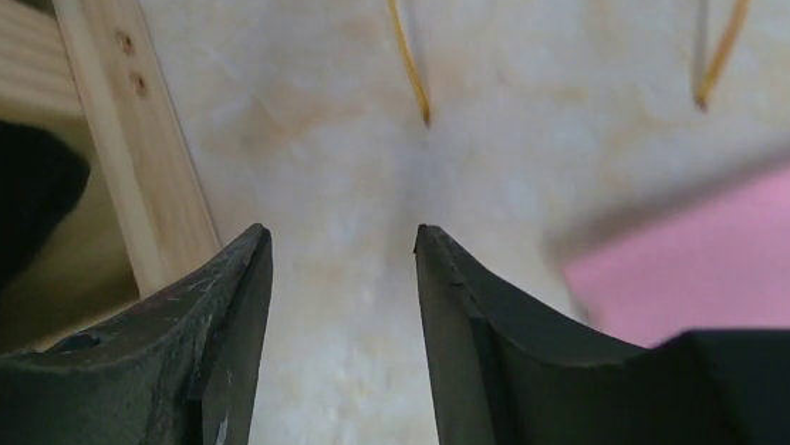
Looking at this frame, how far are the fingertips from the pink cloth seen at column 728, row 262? The pink cloth sits 6.1 inches from the gripper's fingertips.
